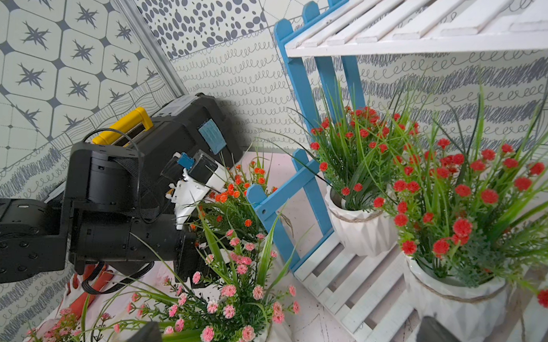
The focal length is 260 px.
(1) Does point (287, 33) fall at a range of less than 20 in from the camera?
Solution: Yep
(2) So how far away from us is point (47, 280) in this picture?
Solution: 24.2 in
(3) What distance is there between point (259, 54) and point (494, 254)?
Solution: 20.6 in
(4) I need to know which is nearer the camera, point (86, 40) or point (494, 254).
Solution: Point (494, 254)
